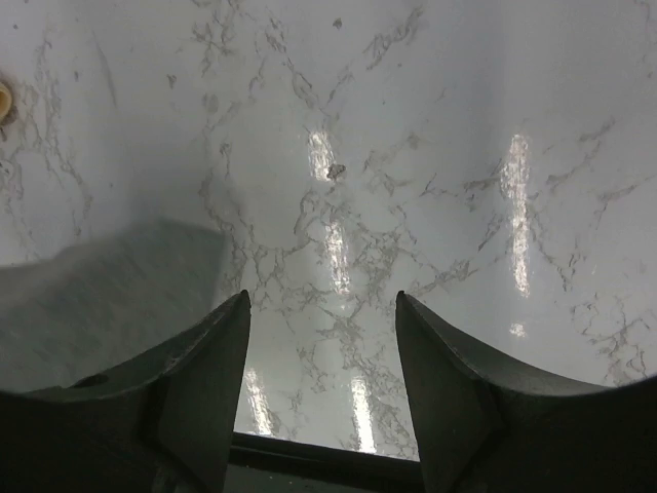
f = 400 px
As seen in the photo, which lies farther from the camera: the point at (557, 344) or the point at (15, 69)? Answer in JSON.
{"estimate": "point at (15, 69)"}
As seen in the photo, which lies farther from the camera: the point at (420, 106) or the point at (56, 258)? Answer in JSON.
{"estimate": "point at (56, 258)"}
As seen in the photo, which lies farther from the camera: the point at (351, 218) or the point at (307, 379)? Answer in JSON.
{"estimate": "point at (307, 379)"}
what's the real distance the point at (56, 258) to the point at (15, 69)
In centimeters, please. Answer in JSON.
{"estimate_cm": 16.0}
How far does the point at (587, 408) lie from the point of view of this shot? In centimeters, please. Answer in JSON.
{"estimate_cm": 4.4}
how far is it the point at (351, 218) to the point at (420, 106)
In centimeters, please. Answer in JSON.
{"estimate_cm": 7.8}
